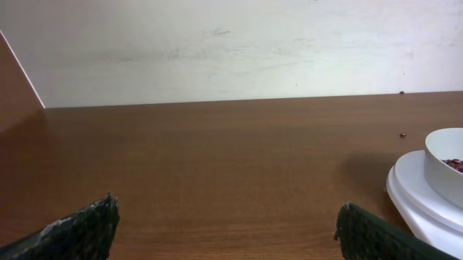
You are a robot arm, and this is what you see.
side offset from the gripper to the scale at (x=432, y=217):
right 21 centimetres
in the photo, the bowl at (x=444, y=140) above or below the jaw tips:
above
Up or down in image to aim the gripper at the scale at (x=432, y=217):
down
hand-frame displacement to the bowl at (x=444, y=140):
right 27 centimetres / down 7 centimetres / forward 19 centimetres
